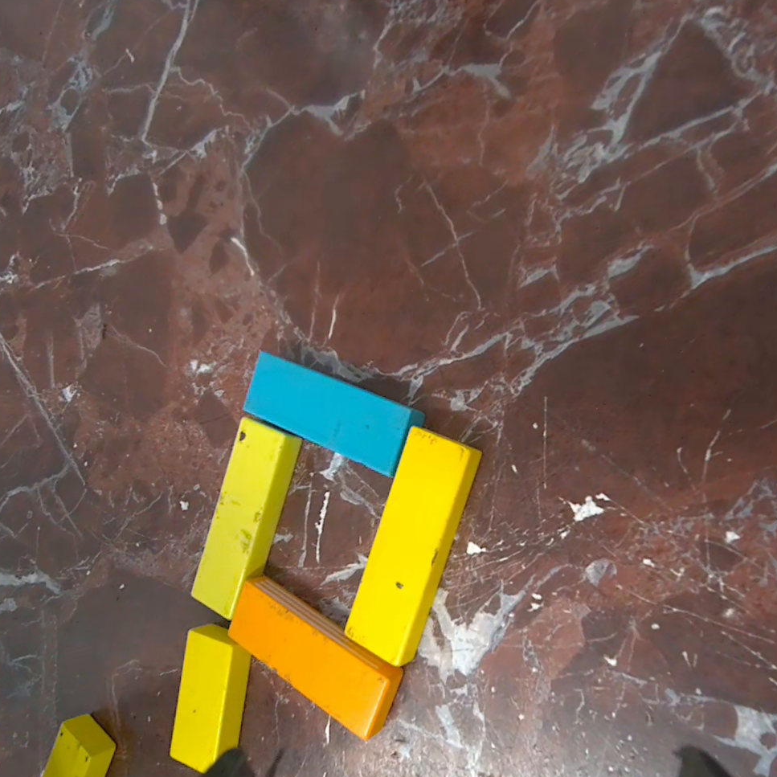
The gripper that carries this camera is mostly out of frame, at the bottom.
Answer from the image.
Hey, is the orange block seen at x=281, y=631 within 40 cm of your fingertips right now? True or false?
true
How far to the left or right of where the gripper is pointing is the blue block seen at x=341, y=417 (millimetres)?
55 mm left
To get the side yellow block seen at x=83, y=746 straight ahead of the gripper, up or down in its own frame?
down
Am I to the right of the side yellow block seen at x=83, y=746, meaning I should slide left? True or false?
true
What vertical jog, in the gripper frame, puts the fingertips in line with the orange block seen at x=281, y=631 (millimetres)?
89 mm down
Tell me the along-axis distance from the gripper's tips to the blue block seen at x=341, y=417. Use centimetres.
16.5 cm
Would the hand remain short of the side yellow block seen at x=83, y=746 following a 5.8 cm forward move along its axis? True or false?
true
